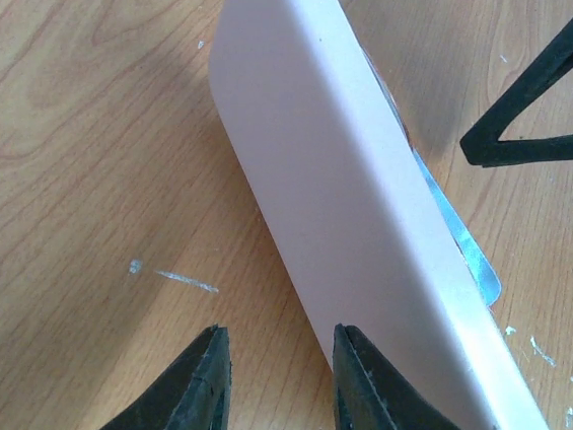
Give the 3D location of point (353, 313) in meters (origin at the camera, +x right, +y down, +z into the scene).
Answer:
(0.019, 0.028, 0.114)

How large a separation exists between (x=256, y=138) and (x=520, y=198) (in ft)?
0.622

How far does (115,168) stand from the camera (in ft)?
0.472

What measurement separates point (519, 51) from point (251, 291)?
27.5 centimetres

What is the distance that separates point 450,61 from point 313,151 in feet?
0.638

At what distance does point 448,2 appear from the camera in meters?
0.269

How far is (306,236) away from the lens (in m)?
0.124

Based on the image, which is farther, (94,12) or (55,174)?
(94,12)

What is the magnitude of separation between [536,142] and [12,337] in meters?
0.217

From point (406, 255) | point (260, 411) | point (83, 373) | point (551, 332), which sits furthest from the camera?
point (551, 332)

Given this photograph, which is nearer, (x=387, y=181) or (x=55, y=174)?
(x=387, y=181)

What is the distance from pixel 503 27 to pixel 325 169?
27.1cm

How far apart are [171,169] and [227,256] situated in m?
0.040

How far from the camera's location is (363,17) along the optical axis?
22.7cm

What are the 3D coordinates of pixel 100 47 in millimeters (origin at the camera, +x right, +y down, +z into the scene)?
(-74, -67, 154)

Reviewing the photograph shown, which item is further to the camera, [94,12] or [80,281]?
[94,12]

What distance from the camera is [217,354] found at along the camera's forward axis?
0.085m

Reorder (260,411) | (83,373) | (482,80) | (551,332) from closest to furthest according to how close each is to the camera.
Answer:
(83,373), (260,411), (551,332), (482,80)

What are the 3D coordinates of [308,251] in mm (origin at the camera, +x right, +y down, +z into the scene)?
(7, 11, 126)

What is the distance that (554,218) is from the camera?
252 millimetres

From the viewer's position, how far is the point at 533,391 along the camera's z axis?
8.01 inches

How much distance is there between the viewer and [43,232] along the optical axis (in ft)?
0.421

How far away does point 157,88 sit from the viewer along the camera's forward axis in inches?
6.30
